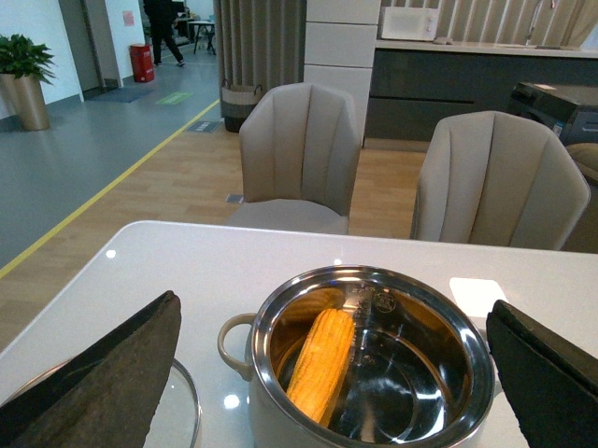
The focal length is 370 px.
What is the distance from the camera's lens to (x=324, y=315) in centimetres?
44.7

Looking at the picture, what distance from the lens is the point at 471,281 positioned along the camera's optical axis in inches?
27.20

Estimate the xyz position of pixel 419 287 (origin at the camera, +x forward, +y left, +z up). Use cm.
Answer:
(44.5, -14.5, -6.9)

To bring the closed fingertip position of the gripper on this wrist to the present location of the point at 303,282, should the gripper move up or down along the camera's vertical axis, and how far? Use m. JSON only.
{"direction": "down", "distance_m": 0.040}

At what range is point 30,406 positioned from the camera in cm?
6.1

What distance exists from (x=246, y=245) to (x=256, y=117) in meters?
0.836

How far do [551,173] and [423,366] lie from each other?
94.3 centimetres

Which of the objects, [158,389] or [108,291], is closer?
[158,389]

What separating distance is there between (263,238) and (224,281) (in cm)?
15.3

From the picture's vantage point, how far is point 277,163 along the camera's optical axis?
1.562 metres

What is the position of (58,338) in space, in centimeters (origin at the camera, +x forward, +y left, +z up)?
(54.4, 35.3, -16.1)

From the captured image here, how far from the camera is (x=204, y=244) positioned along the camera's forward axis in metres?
0.770

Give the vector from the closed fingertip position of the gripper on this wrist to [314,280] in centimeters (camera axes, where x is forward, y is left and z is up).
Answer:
(34.0, -1.1, -3.9)

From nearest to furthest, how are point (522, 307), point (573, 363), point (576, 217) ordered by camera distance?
point (573, 363)
point (522, 307)
point (576, 217)

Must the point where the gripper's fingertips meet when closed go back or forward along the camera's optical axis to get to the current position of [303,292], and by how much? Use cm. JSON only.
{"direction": "forward", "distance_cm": 33.2}

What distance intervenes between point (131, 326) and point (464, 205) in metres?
1.237

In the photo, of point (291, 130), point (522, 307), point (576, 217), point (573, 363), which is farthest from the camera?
point (291, 130)

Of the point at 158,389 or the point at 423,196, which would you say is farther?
the point at 423,196

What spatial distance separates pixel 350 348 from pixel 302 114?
1210 mm

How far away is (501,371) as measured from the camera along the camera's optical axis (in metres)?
0.094

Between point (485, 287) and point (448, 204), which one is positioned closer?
point (485, 287)

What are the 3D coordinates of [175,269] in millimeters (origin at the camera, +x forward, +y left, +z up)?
(700, 230, -75)

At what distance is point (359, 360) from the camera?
453 millimetres

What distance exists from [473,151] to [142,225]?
37.87 inches

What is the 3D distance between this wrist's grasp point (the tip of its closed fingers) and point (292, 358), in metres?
0.352

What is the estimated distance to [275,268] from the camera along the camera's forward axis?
710 millimetres

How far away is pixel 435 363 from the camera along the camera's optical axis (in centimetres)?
41.7
